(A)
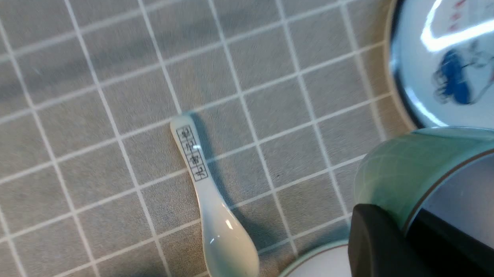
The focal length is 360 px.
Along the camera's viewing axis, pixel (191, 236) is 27.1 cm out.
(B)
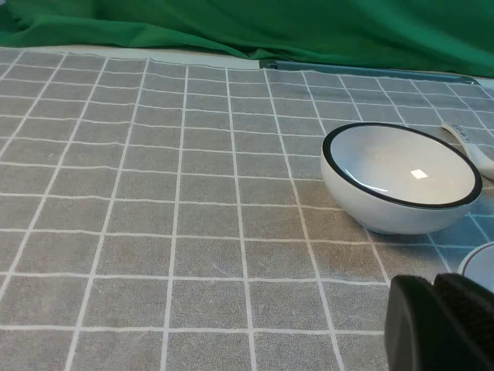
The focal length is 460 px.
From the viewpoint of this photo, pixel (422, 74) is 62.8 cm away.
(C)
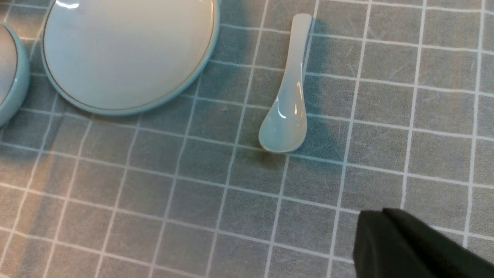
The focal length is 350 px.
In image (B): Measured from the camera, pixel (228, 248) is 32.1 cm away.
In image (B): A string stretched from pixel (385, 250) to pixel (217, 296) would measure 13.3 cm.
